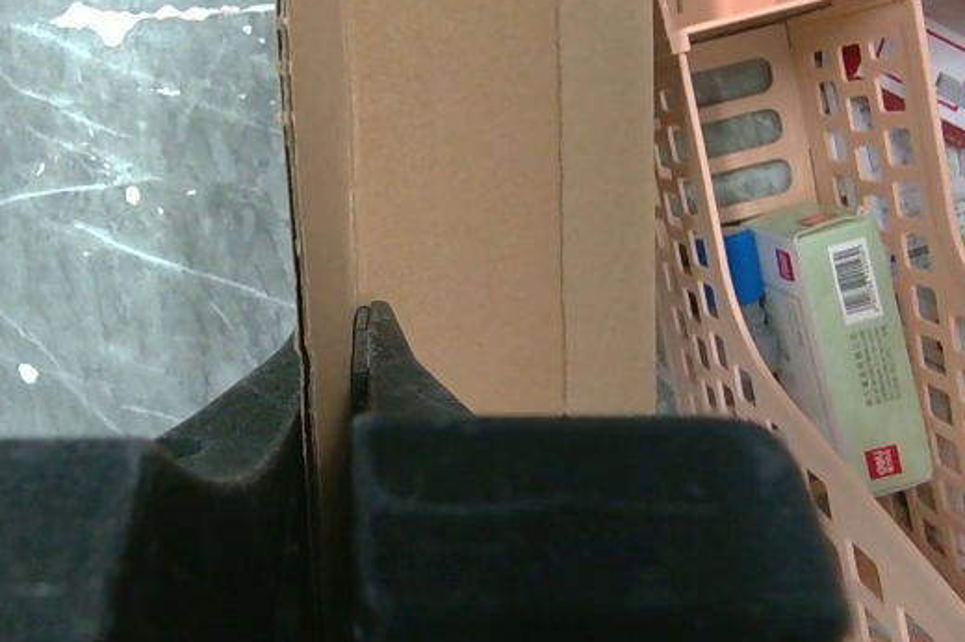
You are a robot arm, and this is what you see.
In the frame, are the jaws right or left of the box seen at <464, 12>?
Left
Is the green-and-white barcoded carton seen at <823, 256> over to the left of my hand? True or false?
False
The green-and-white barcoded carton seen at <823, 256> is the goal: which vertical direction on screen gets the box seen at <464, 12> there?
Down
